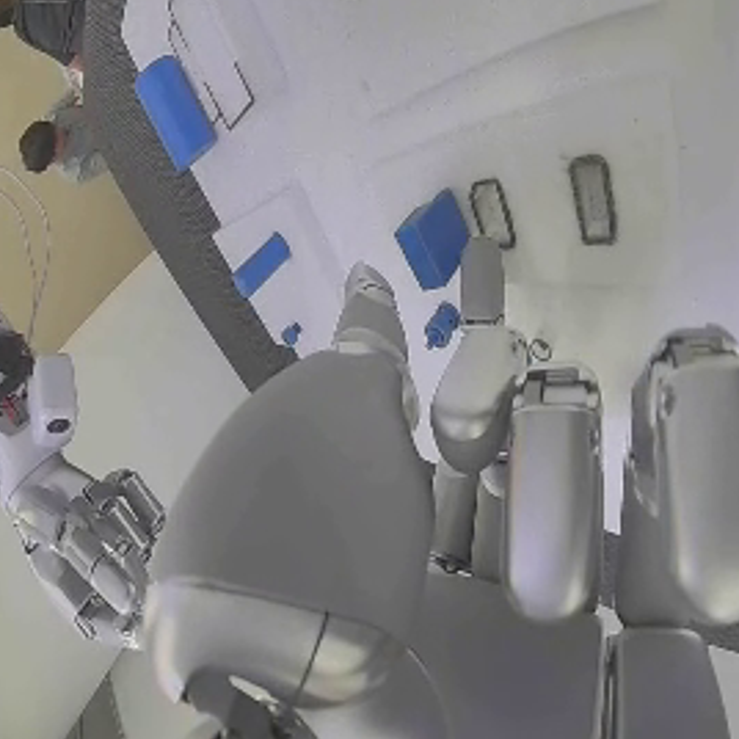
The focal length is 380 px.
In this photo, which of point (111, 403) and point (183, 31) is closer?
point (183, 31)

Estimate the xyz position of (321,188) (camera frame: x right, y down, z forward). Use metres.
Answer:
(-0.024, -0.070, 0.175)

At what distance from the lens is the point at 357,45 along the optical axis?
0.117m

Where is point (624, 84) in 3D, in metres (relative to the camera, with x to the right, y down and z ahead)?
(0.064, -0.058, 0.071)

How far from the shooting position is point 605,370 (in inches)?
4.83

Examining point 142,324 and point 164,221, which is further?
point 142,324

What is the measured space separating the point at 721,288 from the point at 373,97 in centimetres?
12.8

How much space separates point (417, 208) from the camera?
14.0 cm

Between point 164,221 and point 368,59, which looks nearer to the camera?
point 368,59

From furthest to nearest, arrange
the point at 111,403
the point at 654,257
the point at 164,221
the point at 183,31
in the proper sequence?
the point at 111,403, the point at 164,221, the point at 183,31, the point at 654,257

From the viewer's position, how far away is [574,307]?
0.381 ft

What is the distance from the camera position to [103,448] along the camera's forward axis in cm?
109.9

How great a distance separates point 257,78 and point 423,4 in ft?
0.300

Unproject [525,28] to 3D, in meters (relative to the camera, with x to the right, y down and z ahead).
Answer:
(0.040, -0.073, 0.079)

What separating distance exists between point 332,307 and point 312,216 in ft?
0.163

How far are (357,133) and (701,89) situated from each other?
121 mm

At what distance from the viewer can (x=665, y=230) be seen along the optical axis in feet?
0.270

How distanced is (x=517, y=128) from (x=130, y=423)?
1.396m

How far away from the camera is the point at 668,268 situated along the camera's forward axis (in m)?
0.087

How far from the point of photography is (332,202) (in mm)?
174

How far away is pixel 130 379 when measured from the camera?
46.09 inches

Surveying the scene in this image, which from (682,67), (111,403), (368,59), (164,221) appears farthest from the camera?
(111,403)
